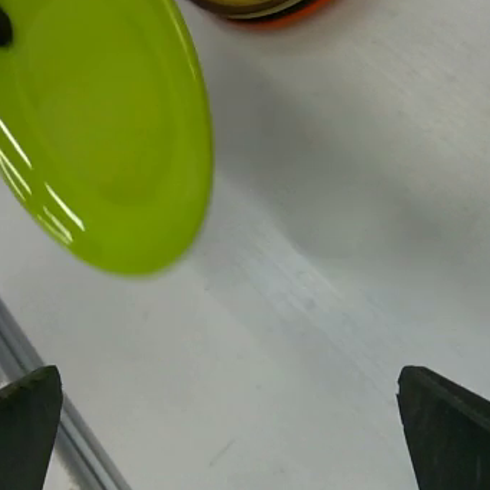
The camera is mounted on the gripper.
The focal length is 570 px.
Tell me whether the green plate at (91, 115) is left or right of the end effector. I'd say left.
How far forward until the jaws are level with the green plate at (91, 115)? 0.137 m from the fingertips.
